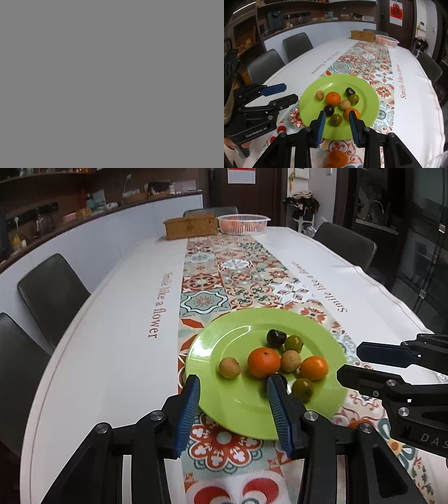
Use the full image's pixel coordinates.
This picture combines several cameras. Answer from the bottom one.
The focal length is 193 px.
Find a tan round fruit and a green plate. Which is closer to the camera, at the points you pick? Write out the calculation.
Tan round fruit: pixel (230, 367), depth ≈ 22.8 cm
Green plate: pixel (223, 409), depth ≈ 19.7 cm
Compare the depths: 19.7 < 22.8
Closer: green plate
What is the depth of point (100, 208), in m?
1.356
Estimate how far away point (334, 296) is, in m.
0.407
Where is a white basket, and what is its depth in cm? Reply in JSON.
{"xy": [244, 223], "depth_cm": 82.1}
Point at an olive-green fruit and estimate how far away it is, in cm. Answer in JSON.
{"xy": [302, 389], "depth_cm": 19.9}
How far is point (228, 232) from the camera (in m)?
0.861
